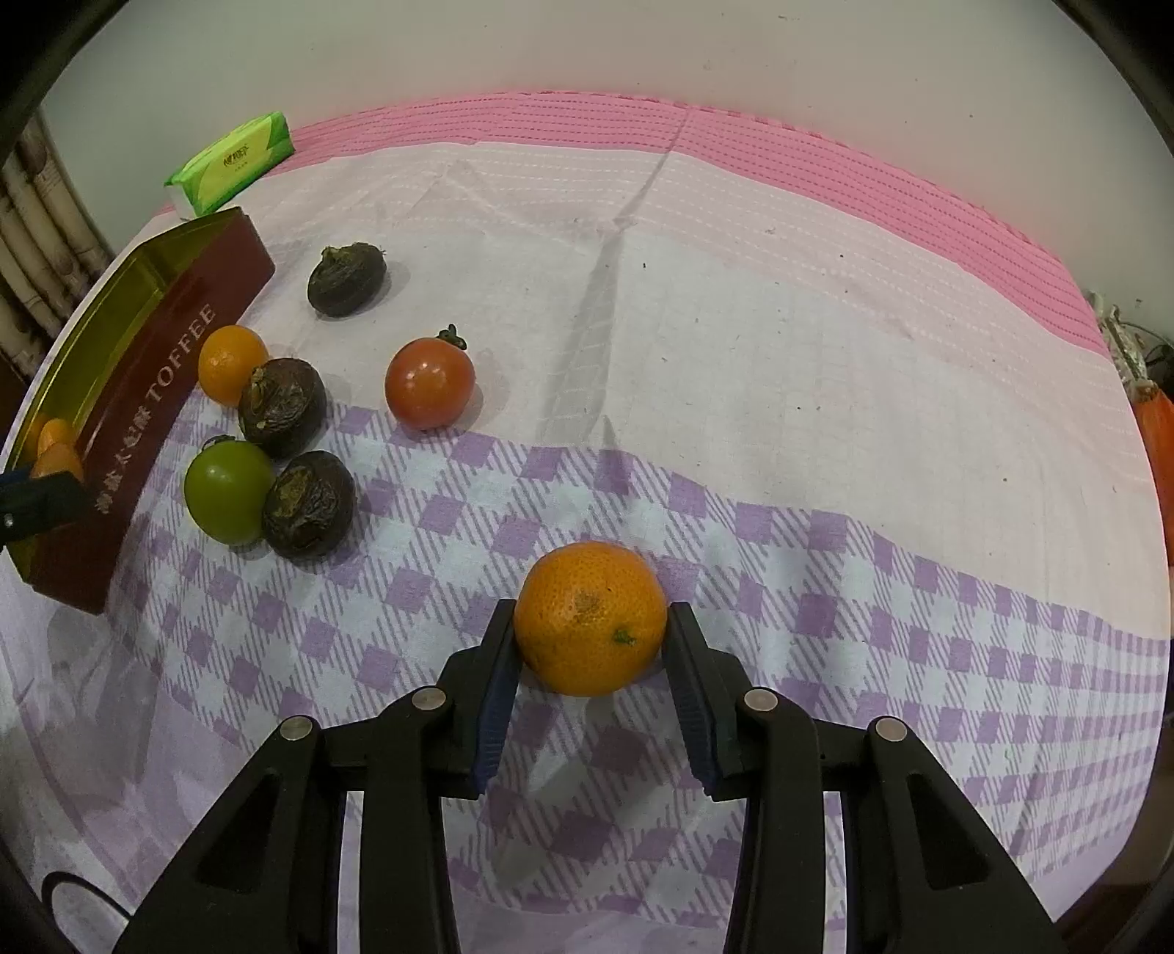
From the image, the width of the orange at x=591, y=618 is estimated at 3.7 centimeters.
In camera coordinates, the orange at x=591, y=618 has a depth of 9.7 centimeters.
